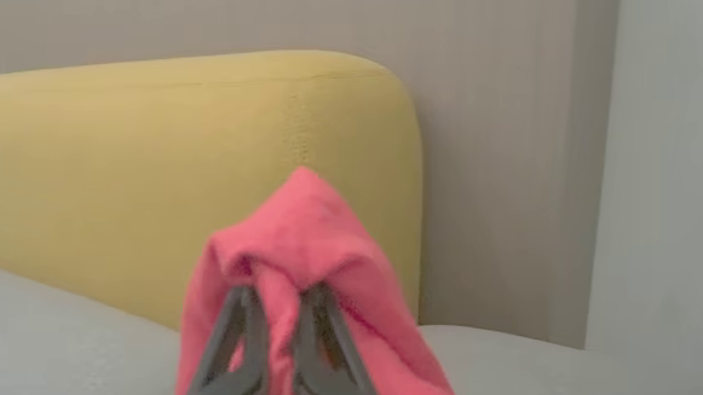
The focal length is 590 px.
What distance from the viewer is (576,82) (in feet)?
2.666

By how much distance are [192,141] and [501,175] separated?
1.384 feet

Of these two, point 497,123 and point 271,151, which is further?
point 497,123

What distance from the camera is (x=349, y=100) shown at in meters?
0.724

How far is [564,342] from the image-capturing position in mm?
947

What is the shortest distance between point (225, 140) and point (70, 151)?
1.084 feet

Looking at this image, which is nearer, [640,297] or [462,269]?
[462,269]

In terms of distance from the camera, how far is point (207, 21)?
1095 mm

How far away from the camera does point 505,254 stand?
86.6 cm

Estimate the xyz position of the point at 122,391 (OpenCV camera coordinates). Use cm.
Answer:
(-23.6, 20.2, 57.5)

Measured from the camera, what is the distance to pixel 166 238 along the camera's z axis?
30.62 inches

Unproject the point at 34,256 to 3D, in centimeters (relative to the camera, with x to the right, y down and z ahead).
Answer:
(-56.2, 10.3, 98.9)

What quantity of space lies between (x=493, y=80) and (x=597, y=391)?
0.445m

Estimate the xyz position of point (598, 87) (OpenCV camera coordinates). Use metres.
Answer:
(0.358, -0.159, 0.927)

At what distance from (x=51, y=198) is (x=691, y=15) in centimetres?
102.2

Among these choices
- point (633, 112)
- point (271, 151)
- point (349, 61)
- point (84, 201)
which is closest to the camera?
point (271, 151)

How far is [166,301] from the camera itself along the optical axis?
2.610ft

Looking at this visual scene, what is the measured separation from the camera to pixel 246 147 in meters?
0.687

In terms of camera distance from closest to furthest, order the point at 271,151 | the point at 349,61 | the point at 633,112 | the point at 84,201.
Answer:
the point at 271,151 < the point at 349,61 < the point at 84,201 < the point at 633,112

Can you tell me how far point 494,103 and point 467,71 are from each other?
5.7cm

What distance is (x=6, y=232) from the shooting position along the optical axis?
3.406 ft

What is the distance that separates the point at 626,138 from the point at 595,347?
0.373 m

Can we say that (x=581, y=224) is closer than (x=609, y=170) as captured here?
Yes
